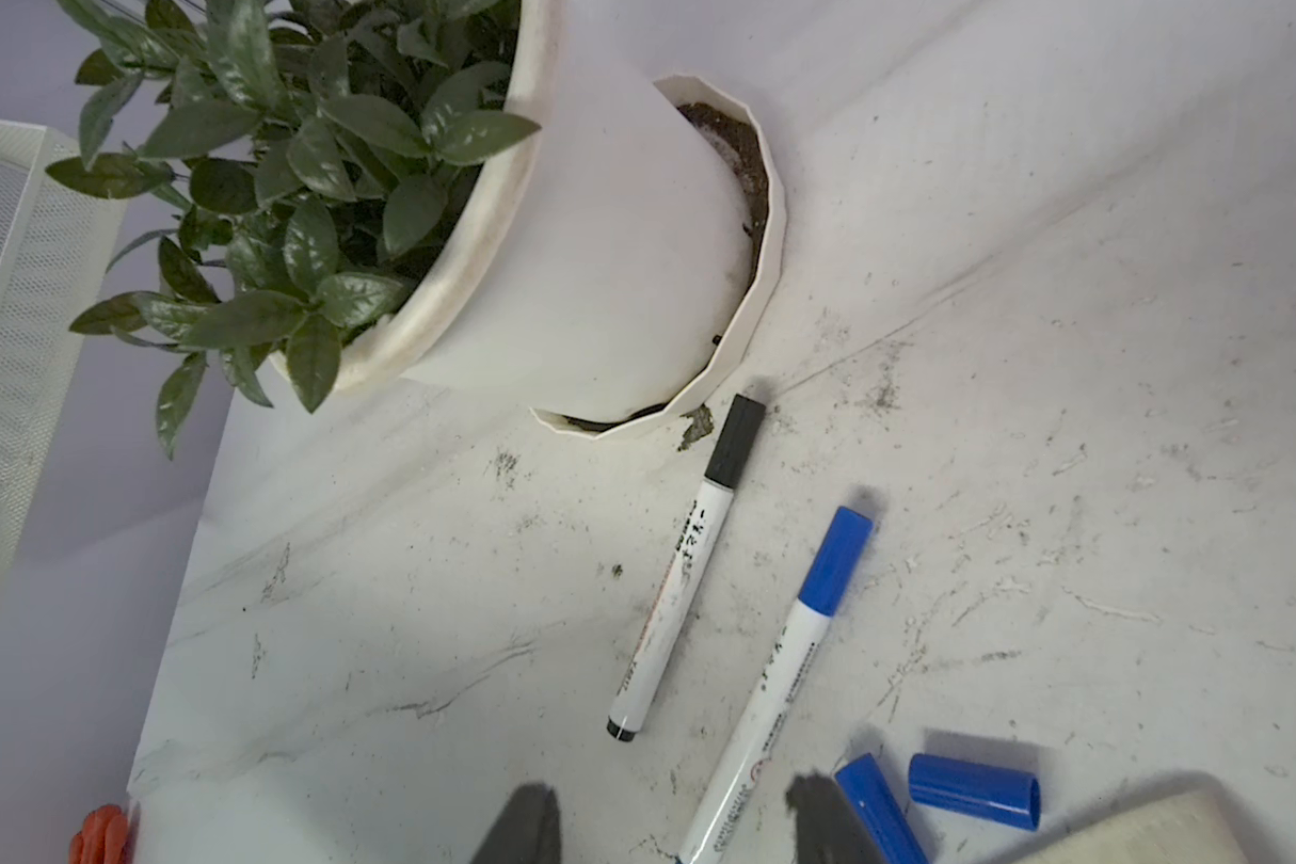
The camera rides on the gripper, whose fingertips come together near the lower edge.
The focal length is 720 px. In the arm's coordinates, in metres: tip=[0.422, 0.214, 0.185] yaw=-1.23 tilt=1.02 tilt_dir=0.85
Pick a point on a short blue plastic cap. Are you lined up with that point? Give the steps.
Short blue plastic cap: pixel (988, 792)
Spot straight below the gripper: (1002, 751)
Offset right in the picture: about -0.002 m
Offset up in the picture: about -0.010 m
Picture right, in the arm's axes = (cos(yaw), sin(yaw)) = (cos(-1.23), sin(-1.23)) = (0.334, -0.942)
Picture up, in the arm's axes = (-sin(yaw), cos(yaw)) = (0.942, 0.334)
Move = offset right * picture right + offset up * picture up = -0.002 * (0.334, -0.942) + (-0.010) * (0.942, 0.334) = (-0.010, -0.001) m
New position = tip + move = (0.422, 0.214) + (-0.010, -0.001) = (0.412, 0.213) m
Distance to move = sqrt((-0.010)^2 + (-0.001)^2) = 0.010 m
Lined up (within 0.02 m)? 0.010 < 0.02, so yes
